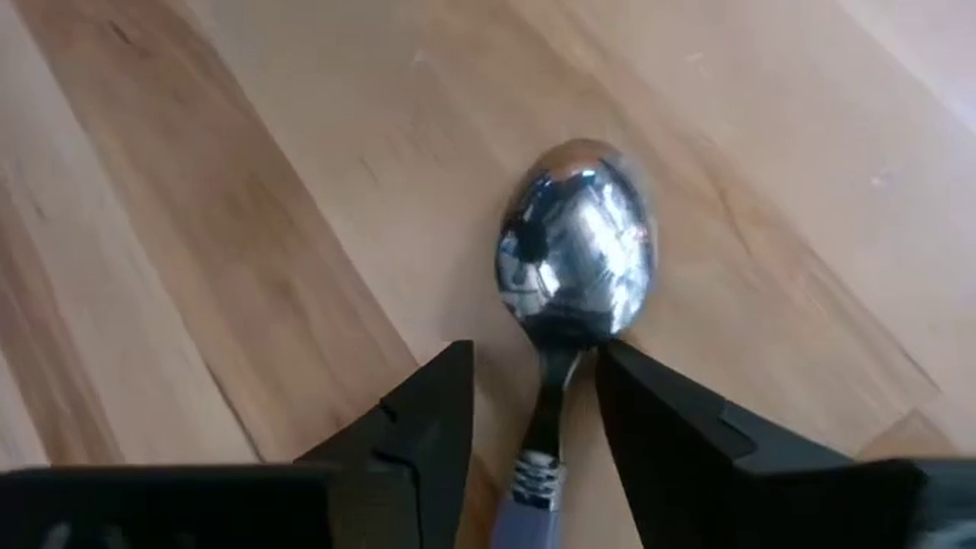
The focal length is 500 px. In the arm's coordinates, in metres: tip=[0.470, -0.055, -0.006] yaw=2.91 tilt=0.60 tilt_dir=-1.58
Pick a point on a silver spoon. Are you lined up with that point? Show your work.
Silver spoon: at (572, 267)
Spot straight below the gripper: (545, 360)
Gap right in the image ≈ 0.006 m
Gap up in the image ≈ 0.017 m
Image right, in the arm's axes = (cos(yaw), sin(yaw)) = (cos(2.91), sin(2.91)) = (-0.973, 0.230)
Image up, in the arm's axes = (-sin(yaw), cos(yaw)) = (-0.230, -0.973)
Move = gap right × image right + gap up × image up = 0.006 × (-0.973, 0.230) + 0.017 × (-0.230, -0.973) = (-0.010, -0.015) m
Goal = tip + move = (0.470, -0.055) + (-0.010, -0.015) = (0.460, -0.070) m
Length of the move = √((-0.010)² + (-0.015)²) = 0.018 m
Lined up (within 0.02 m)? 0.018 < 0.02, so yes
